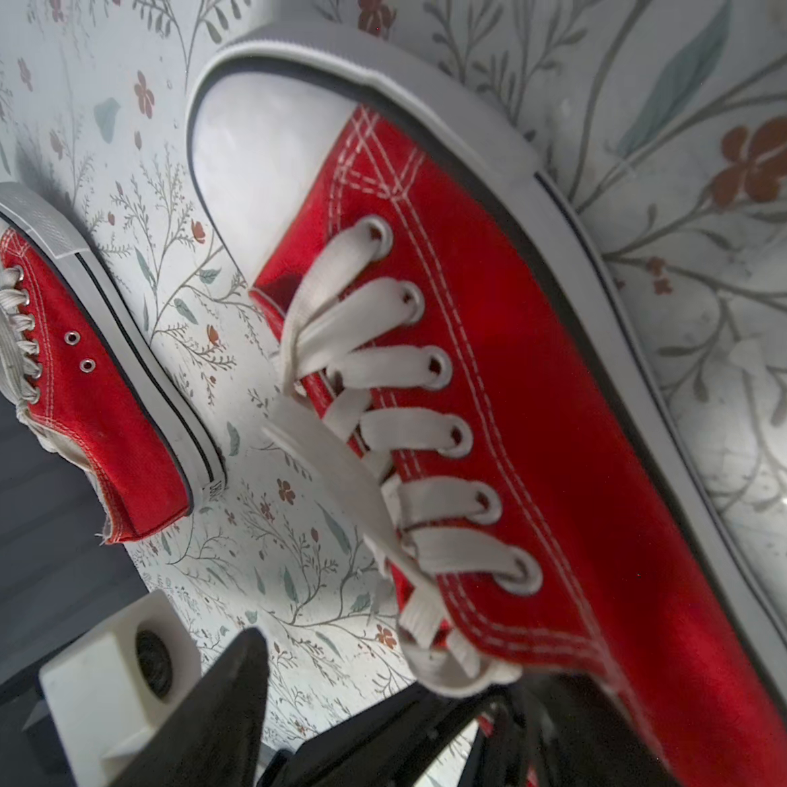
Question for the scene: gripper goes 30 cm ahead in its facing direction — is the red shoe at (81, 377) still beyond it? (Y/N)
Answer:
N.
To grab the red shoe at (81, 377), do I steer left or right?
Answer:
left
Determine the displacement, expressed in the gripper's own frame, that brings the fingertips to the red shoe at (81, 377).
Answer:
Left 19.7 cm; down 2.7 cm; forward 18.9 cm.
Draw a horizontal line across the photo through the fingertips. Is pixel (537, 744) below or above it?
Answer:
Below.
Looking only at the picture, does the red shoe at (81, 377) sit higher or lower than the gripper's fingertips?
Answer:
Higher.
